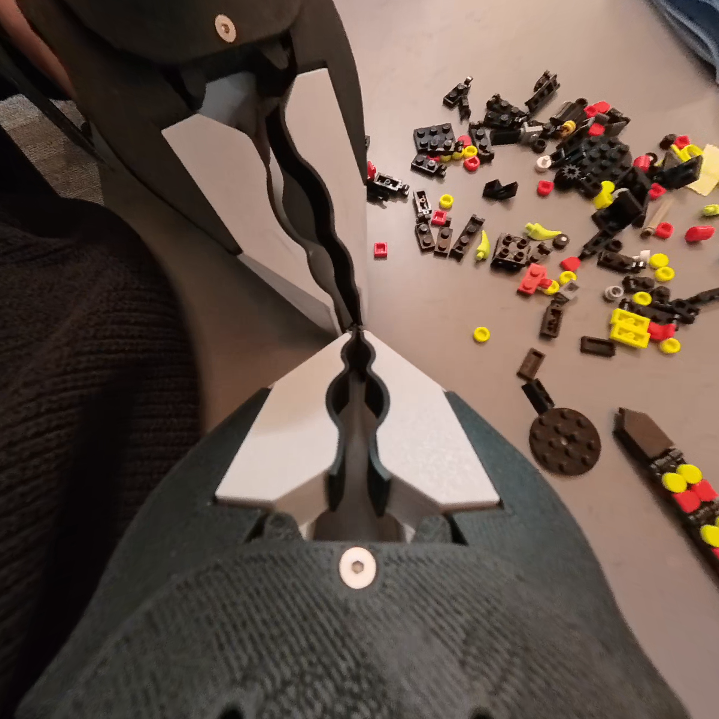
[request] how far point 332,231 from point 251,615
1. 22.2 cm 2. 12.5 cm
[reply] 2
[request] What's the distance from my viewpoint to point 452,275?
1. 17.3 cm 2. 11.2 cm
[reply] 1
[request] Hey, which is nearer the camera, point 503,472 or point 332,231?
1. point 332,231 2. point 503,472
[reply] 2
[request] Who is nearer to the camera, point 251,615 or point 58,473?
1. point 58,473 2. point 251,615
[reply] 2
[request] is point 656,456 closer than 6.2 cm to the camera
1. Yes 2. No
[reply] 2
[request] How far is point 440,96 from me, looking through this camera?
1. 20.2 cm 2. 10.0 cm 3. 40.7 cm
[reply] 1
